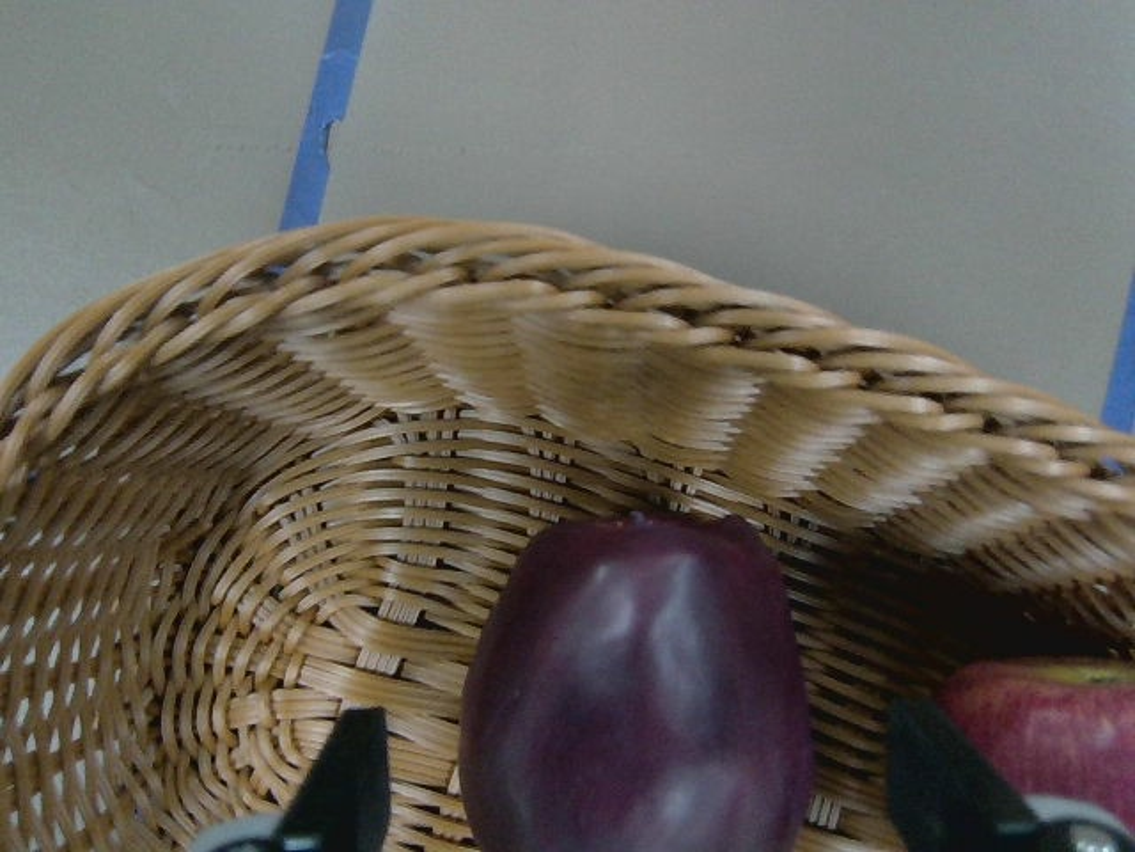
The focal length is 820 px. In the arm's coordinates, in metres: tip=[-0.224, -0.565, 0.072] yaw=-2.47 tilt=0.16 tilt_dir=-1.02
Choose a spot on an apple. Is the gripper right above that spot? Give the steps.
Apple: pixel (1050, 719)
Going straight down, the gripper lands at: (631, 723)
Offset right in the picture: about 0.084 m
Offset up in the picture: about -0.003 m
Picture right, in the arm's axes = (cos(yaw), sin(yaw)) = (cos(-2.47), sin(-2.47)) = (-0.783, -0.622)
Picture up, in the arm's axes = (-sin(yaw), cos(yaw)) = (0.622, -0.783)
Move = offset right * picture right + offset up * picture up = 0.084 * (-0.783, -0.622) + (-0.003) * (0.622, -0.783) = (-0.068, -0.050) m
New position = tip + move = (-0.224, -0.565) + (-0.068, -0.050) = (-0.292, -0.615) m
Length of the move = sqrt((-0.068)^2 + (-0.050)^2) = 0.084 m
Lined up (within 0.02 m)? 0.084 >= 0.02, so no
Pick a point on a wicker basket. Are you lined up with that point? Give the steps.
Wicker basket: pixel (286, 457)
Going straight down, the gripper lands at: (631, 723)
Offset right in the picture: about -0.082 m
Offset up in the picture: about 0.054 m
Picture right, in the arm's axes = (cos(yaw), sin(yaw)) = (cos(-2.47), sin(-2.47)) = (-0.783, -0.622)
Picture up, in the arm's axes = (-sin(yaw), cos(yaw)) = (0.622, -0.783)
Move = offset right * picture right + offset up * picture up = -0.082 * (-0.783, -0.622) + 0.054 * (0.622, -0.783) = (0.098, 0.009) m
New position = tip + move = (-0.224, -0.565) + (0.098, 0.009) = (-0.126, -0.556) m
Length of the move = sqrt(0.098^2 + 0.009^2) = 0.098 m
Lined up (within 0.02 m)? 0.098 >= 0.02, so no
